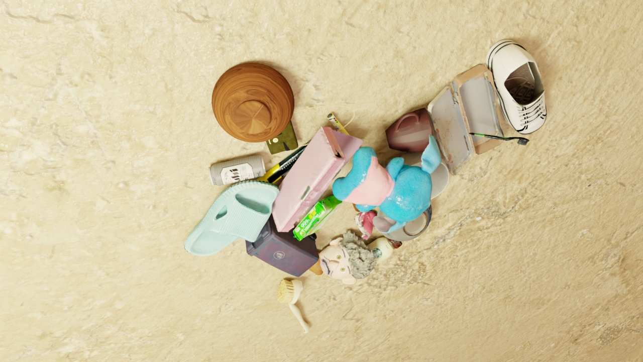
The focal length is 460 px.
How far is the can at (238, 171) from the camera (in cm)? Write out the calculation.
Endpoints: (210, 176), (264, 164)
Actual size ≈ 11.0 cm
Size in pixels = sqrt((264 - 210)^2 + (176 - 164)^2) = 55 px
Depth = focal length * actual size / size in pixels = 460 * 11.0 / 55 = 92.0 cm
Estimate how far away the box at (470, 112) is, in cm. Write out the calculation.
Endpoints: (457, 75), (493, 148)
Actual size ≈ 17.3 cm
Size in pixels = sqrt((493 - 457)^2 + (148 - 75)^2) = 81 px
Depth = focal length * actual size / size in pixels = 460 * 17.3 / 81 = 98.2 cm
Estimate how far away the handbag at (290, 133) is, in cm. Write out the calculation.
Endpoints: (266, 142), (340, 122)
Actual size ≈ 14.9 cm
Size in pixels = sqrt((340 - 266)^2 + (142 - 122)^2) = 77 px
Depth = focal length * actual size / size in pixels = 460 * 14.9 / 77 = 89.0 cm
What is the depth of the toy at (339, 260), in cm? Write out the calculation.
Endpoints: (314, 272), (355, 233)
Actual size ≈ 14.1 cm
Size in pixels = sqrt((355 - 314)^2 + (272 - 233)^2) = 57 px
Depth = focal length * actual size / size in pixels = 460 * 14.1 / 57 = 113.8 cm
